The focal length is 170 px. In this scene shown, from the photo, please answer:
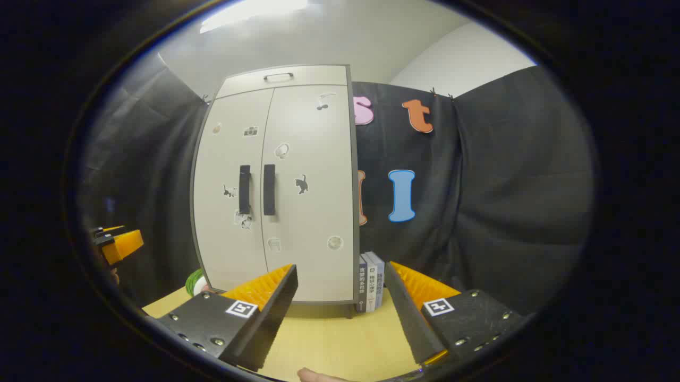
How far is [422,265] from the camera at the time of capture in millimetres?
908

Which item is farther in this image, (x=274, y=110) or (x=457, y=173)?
(x=457, y=173)

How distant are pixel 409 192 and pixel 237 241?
830 mm

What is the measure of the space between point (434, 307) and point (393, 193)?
841mm

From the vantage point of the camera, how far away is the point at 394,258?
35.07 inches

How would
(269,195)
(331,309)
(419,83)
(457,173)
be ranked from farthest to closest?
(419,83) → (457,173) → (331,309) → (269,195)

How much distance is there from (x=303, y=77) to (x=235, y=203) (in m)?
0.548

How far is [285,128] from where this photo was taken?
1.470 feet

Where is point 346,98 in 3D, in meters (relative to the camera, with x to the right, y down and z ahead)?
(0.018, -0.357, 0.474)

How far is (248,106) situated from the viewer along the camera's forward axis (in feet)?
1.429

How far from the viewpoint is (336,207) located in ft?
1.487

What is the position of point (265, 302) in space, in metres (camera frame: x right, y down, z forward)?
(-0.047, 0.076, 0.078)

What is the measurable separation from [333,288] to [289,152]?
477 mm

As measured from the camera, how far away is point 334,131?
1.515 ft

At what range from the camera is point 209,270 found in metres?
0.391

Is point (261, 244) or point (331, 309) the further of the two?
point (331, 309)

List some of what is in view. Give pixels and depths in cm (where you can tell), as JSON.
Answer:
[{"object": "beige double-door shoe cabinet", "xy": [276, 191], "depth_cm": 43.8}, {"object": "yellow wooden table", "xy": [340, 339]}]

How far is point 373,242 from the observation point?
2.888 ft
